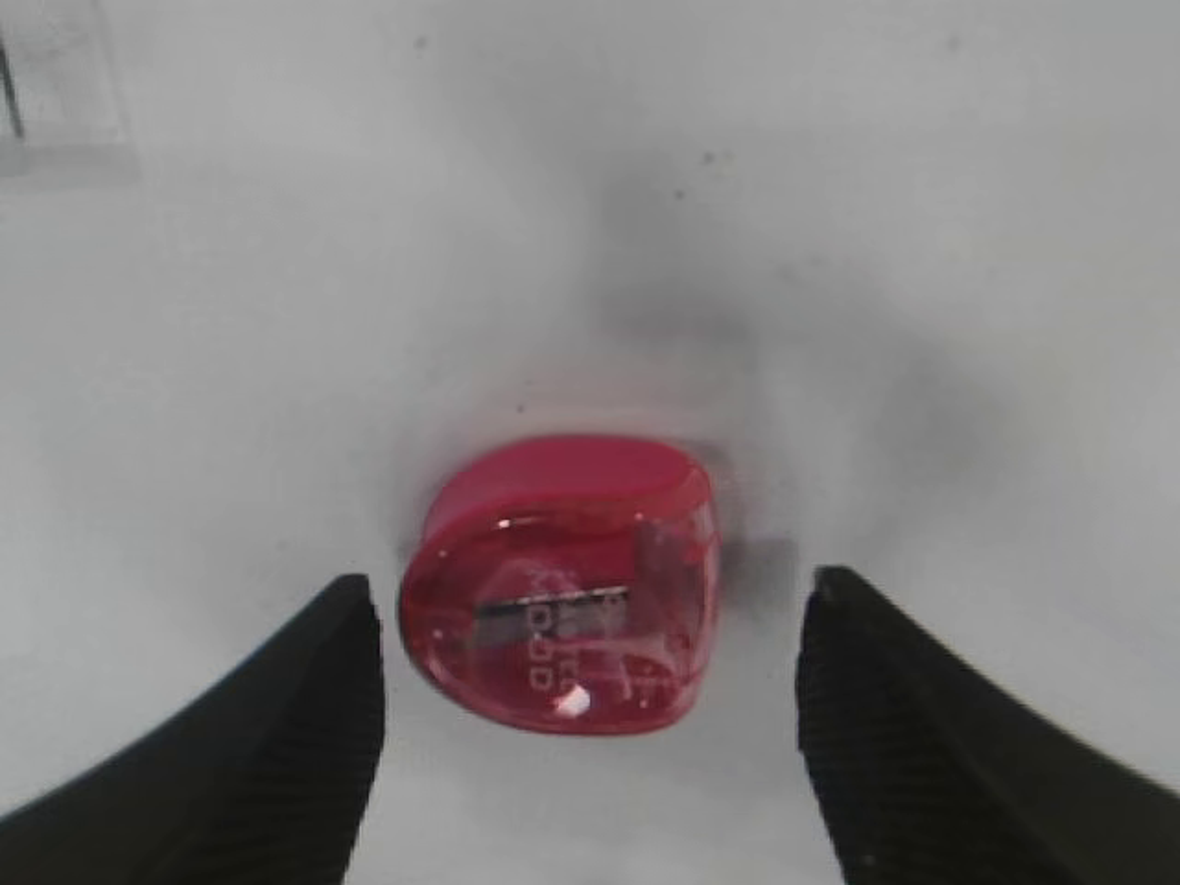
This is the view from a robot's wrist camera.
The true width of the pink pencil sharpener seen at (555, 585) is 4 centimetres.
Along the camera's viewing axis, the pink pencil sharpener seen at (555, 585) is 11 centimetres out.
